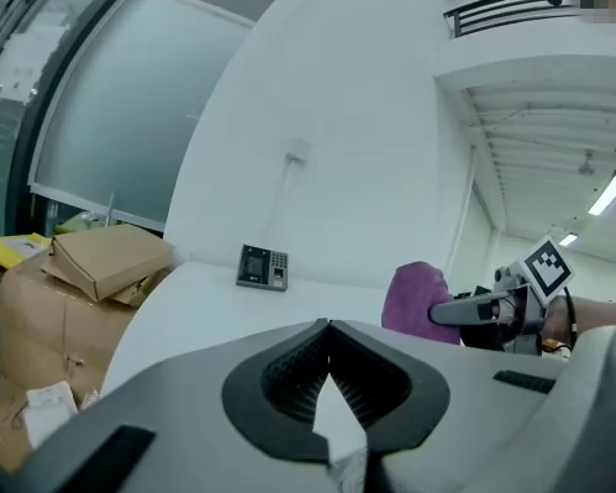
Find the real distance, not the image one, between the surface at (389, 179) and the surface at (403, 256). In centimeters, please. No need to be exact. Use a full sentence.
The vector from the surface at (389, 179) to the surface at (403, 256) has a length of 56cm.

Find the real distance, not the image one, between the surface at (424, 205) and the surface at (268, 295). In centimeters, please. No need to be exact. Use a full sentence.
The vector from the surface at (424, 205) to the surface at (268, 295) has a length of 126cm.

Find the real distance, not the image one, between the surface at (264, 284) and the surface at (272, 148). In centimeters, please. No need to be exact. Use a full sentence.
The vector from the surface at (264, 284) to the surface at (272, 148) has a length of 49cm.

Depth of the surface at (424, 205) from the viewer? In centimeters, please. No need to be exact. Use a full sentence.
Seen from the camera, the surface at (424, 205) lies at a depth of 121cm.

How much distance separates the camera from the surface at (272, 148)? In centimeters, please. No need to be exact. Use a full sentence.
The camera sees the surface at (272, 148) at a depth of 64cm.

